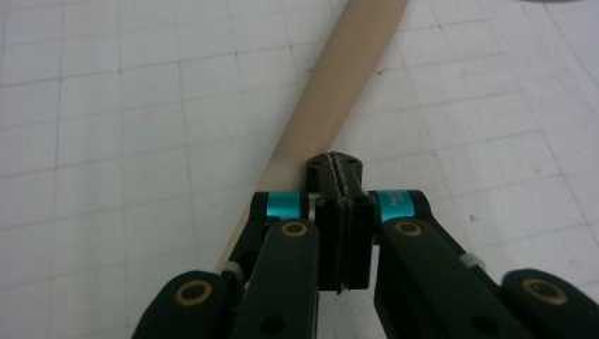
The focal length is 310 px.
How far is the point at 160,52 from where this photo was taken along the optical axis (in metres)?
0.130

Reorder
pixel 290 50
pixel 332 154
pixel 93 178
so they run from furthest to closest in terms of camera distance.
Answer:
1. pixel 290 50
2. pixel 93 178
3. pixel 332 154

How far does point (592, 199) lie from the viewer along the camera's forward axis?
0.118m

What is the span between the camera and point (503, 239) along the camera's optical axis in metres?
0.111

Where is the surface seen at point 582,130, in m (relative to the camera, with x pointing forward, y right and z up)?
(0.127, 0.118, 0.016)

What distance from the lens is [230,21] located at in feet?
0.448

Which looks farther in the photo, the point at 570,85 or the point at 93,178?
the point at 570,85

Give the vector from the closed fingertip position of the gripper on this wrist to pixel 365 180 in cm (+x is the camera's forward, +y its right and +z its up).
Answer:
(0.3, 1.6, 0.2)

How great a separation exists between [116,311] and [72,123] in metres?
0.073

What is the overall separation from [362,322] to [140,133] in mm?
106

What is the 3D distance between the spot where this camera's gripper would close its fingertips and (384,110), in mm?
42

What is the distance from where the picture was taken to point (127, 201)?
110 mm

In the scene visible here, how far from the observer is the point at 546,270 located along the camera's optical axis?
108 millimetres

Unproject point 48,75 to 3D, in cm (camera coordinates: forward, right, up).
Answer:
(12.4, -10.2, 3.8)

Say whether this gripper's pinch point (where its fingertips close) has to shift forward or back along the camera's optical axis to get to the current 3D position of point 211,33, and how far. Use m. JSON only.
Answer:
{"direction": "forward", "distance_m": 0.022}

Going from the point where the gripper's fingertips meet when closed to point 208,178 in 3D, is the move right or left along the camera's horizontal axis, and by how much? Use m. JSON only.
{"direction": "left", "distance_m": 0.042}

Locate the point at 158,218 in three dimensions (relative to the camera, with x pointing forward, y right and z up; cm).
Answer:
(10.8, -5.0, -1.7)

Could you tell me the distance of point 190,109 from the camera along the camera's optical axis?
4.81 inches

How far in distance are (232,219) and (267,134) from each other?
35mm

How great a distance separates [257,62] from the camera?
13.0cm

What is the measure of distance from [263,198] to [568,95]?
144 mm

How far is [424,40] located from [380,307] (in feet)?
0.392

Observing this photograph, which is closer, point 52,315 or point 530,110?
point 52,315

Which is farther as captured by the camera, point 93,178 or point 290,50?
point 290,50

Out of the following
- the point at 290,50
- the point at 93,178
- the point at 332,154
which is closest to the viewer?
the point at 332,154

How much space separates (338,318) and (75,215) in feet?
0.320

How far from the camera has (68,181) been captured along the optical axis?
111mm
